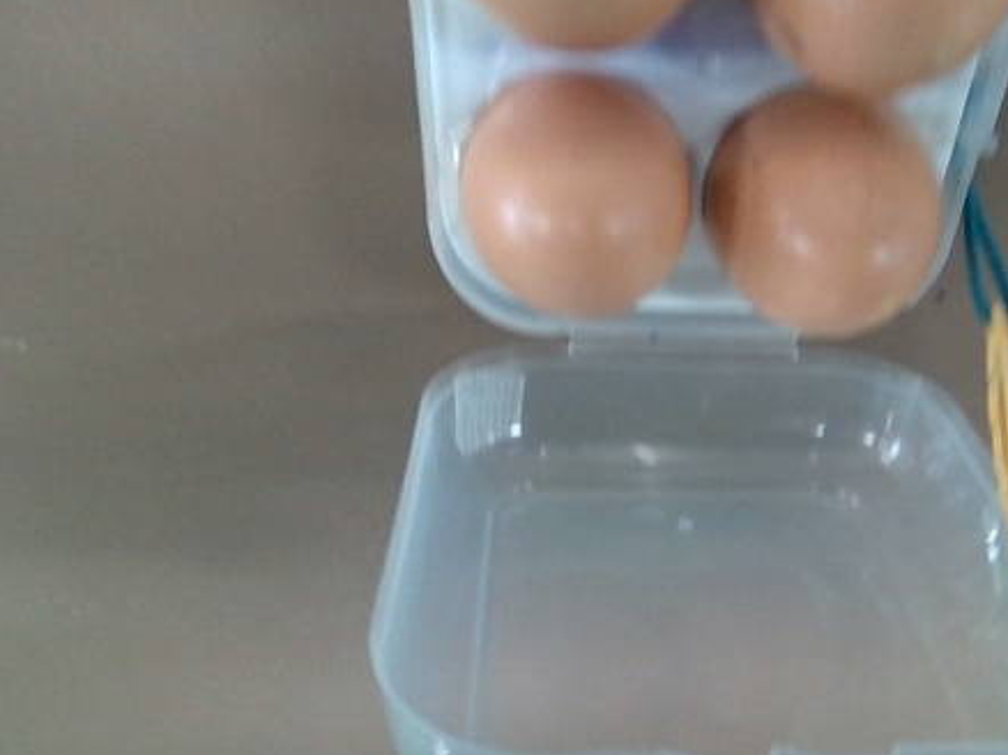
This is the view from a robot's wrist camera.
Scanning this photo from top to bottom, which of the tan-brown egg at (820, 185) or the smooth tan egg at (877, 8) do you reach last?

the tan-brown egg

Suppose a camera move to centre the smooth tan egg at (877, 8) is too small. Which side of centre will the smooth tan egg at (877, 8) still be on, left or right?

right

